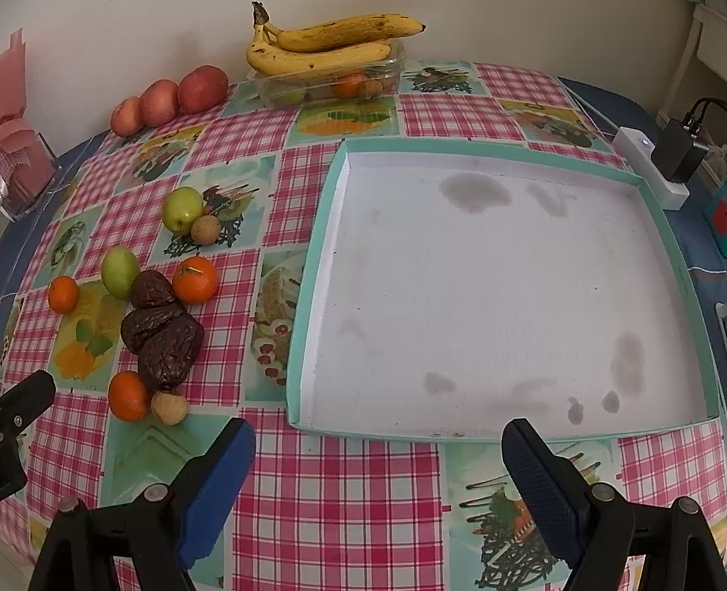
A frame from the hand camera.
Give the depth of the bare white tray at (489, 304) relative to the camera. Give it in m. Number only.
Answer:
0.216
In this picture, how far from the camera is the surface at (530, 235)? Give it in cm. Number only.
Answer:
24.1
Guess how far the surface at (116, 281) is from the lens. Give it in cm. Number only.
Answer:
23.1
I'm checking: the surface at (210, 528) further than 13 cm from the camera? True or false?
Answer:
false
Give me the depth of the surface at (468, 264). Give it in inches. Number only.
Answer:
9.1
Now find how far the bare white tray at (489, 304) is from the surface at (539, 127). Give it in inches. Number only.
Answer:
9.7
